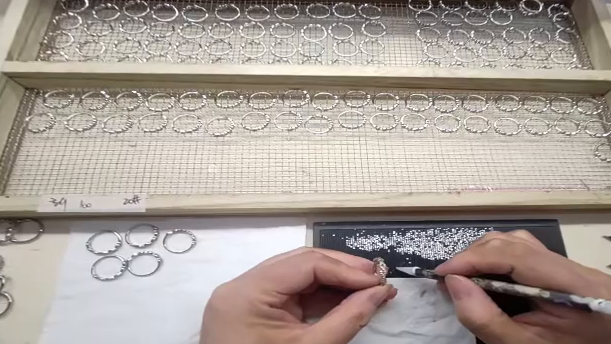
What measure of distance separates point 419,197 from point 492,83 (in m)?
0.140

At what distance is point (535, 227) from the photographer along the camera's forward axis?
203 mm

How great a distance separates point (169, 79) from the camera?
0.867ft

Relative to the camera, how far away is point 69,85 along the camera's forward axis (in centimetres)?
28.6

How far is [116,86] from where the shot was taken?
0.279 m

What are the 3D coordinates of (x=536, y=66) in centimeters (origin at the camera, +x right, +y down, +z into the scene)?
(19.9, -12.0, 26.9)

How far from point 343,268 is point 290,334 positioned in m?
0.046

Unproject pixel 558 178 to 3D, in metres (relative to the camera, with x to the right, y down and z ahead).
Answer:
(0.193, 0.005, 0.219)

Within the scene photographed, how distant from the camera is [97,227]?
23.0 cm

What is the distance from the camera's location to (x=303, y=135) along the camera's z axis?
24.6 cm

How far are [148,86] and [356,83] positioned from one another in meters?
0.160

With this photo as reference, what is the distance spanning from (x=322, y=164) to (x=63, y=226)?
0.184 meters

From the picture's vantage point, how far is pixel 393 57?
0.914 ft

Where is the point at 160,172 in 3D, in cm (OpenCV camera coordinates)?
(-10.0, 0.2, 24.1)

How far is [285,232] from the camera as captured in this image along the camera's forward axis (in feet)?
0.705

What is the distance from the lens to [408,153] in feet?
0.770
